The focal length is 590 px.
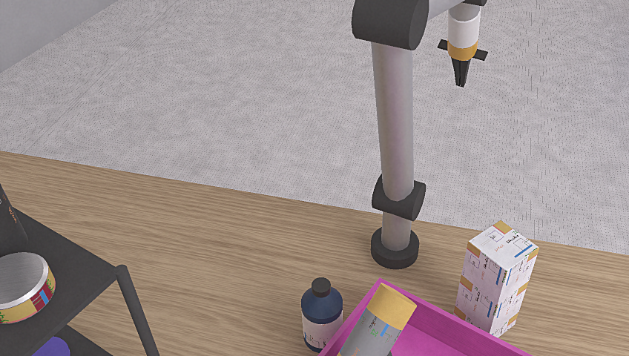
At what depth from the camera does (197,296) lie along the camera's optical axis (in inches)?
42.92

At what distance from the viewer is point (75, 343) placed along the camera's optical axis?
1.012m

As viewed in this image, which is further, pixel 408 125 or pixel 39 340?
pixel 408 125

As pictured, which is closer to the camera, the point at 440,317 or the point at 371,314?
the point at 371,314

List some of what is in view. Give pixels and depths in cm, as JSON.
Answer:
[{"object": "box", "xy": [495, 278], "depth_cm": 88.9}, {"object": "bottle", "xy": [320, 314], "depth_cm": 92.8}]

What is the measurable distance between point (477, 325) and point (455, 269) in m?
0.153

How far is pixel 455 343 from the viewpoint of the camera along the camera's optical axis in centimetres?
97.7

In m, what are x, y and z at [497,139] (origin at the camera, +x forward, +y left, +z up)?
(2.630, -0.809, 0.169)

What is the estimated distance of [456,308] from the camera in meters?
1.011

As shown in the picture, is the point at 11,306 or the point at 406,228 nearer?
the point at 11,306

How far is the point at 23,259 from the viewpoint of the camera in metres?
0.711

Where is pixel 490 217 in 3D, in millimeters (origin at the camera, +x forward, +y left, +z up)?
(2274, -674, -152)

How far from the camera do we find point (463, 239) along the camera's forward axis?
1172 mm

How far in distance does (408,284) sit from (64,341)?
0.610 metres

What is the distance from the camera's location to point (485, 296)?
928mm

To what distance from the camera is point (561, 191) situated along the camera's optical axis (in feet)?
7.769

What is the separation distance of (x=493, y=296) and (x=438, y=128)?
1.863 metres

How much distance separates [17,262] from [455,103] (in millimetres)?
2421
